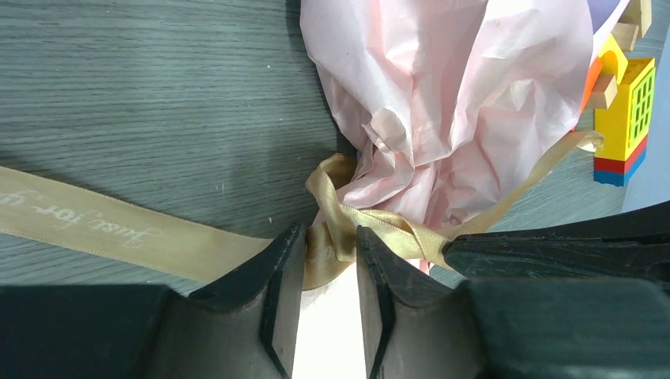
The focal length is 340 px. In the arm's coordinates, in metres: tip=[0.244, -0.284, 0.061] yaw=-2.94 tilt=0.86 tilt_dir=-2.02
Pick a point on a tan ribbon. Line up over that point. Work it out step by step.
Tan ribbon: at (57, 213)
Spot straight below the gripper: (327, 232)
Gap right in the picture ≈ -0.094 m
Gap up in the picture ≈ 0.013 m
Picture right, in the arm's axes = (cos(yaw), sin(yaw)) = (cos(-2.94), sin(-2.94)) = (-0.980, -0.200)
Picture up, in the arm's axes = (-sin(yaw), cos(yaw)) = (0.200, -0.980)
Move = gap right * picture right + gap up * picture up = -0.094 * (-0.980, -0.200) + 0.013 * (0.200, -0.980) = (0.095, 0.006) m
Target = tip + move = (0.244, -0.284) + (0.095, 0.006) = (0.339, -0.278) m
Length of the move = sqrt(0.095^2 + 0.006^2) = 0.095 m
Lined up before the move (within 0.02 m)? 0.095 >= 0.02, so no
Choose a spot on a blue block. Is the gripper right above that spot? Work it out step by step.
Blue block: at (604, 177)
Spot straight below the gripper: (327, 232)
Gap right in the picture ≈ 0.443 m
Gap up in the picture ≈ -0.028 m, ignoring height (the point only appears above the landing spot because of the viewpoint)
Picture right, in the arm's axes = (cos(yaw), sin(yaw)) = (cos(-2.94), sin(-2.94)) = (-0.980, -0.200)
Picture up, in the arm's axes = (-sin(yaw), cos(yaw)) = (0.200, -0.980)
Move = gap right * picture right + gap up * picture up = 0.443 * (-0.980, -0.200) + (-0.028) * (0.200, -0.980) = (-0.440, -0.061) m
Target = tip + move = (0.244, -0.284) + (-0.440, -0.061) = (-0.196, -0.345) m
Length of the move = sqrt((-0.440)^2 + (-0.061)^2) = 0.444 m
Lined up (within 0.02 m)? 0.444 >= 0.02, so no
